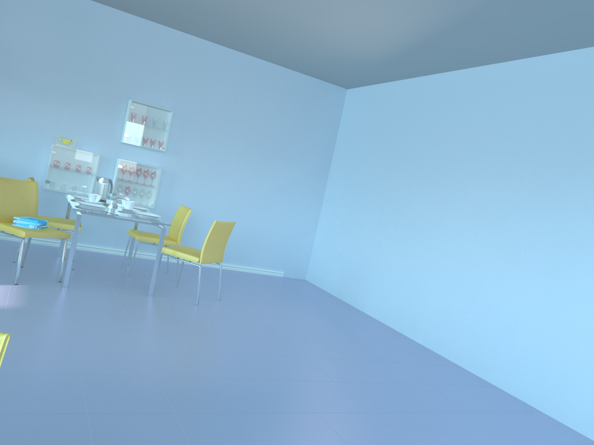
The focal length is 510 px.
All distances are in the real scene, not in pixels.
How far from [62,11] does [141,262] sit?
2.60 meters

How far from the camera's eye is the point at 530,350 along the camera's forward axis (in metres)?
3.46

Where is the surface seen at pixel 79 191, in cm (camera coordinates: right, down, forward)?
(-218, -31, 517)

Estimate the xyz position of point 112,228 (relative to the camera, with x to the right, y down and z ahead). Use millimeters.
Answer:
(-1978, 65, 5507)

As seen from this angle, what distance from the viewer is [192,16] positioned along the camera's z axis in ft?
16.2

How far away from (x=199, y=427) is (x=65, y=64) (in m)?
4.28

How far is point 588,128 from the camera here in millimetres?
3481

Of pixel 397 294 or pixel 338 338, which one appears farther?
pixel 397 294

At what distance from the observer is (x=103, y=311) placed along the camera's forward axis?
11.2 ft

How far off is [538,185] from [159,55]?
3961mm

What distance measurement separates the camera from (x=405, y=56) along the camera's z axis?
4749 mm

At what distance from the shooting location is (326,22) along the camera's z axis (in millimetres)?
4316

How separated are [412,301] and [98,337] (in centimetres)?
279

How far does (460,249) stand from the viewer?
166 inches

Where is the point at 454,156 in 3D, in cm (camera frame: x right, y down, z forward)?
(138, -58, 450)

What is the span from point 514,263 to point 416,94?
89.0 inches

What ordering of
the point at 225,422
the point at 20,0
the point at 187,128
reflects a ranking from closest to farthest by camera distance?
the point at 225,422 → the point at 20,0 → the point at 187,128

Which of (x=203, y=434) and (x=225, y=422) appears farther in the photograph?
(x=225, y=422)

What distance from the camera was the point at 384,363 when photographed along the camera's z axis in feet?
12.0

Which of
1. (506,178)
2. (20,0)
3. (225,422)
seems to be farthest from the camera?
(20,0)

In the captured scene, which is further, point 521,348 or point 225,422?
point 521,348

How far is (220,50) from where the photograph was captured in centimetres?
576

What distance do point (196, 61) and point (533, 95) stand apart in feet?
11.4
